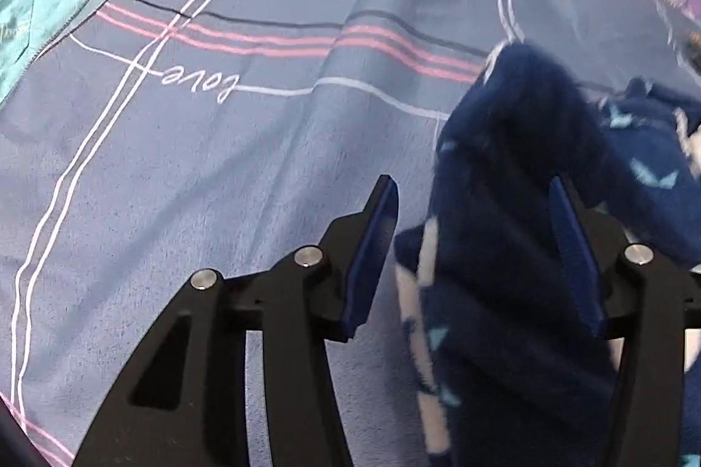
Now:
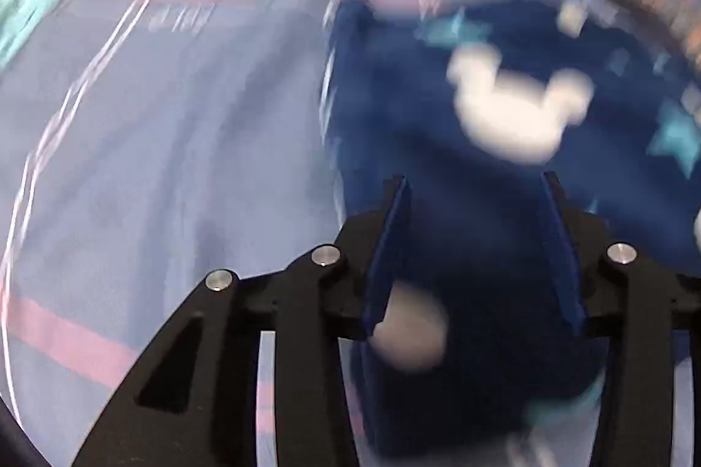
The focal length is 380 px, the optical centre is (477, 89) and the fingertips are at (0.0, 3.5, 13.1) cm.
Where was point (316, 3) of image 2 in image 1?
[384, 77]
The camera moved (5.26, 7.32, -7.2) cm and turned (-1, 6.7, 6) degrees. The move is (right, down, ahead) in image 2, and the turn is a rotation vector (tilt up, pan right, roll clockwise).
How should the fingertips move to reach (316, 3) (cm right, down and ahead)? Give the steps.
Match in image 1: (384, 77)
Lens distortion: too large to triangulate
Depth ~ 30.8 cm
Right of the camera ~ -14.3 cm
Down from the camera ~ -7.5 cm
From the fingertips = (right, down, depth) - fingertips = (-14.3, -7.5, 30.8) - (0.0, 3.5, 13.1) = (-14.3, -11.0, 17.7) cm
Between the fingers? no
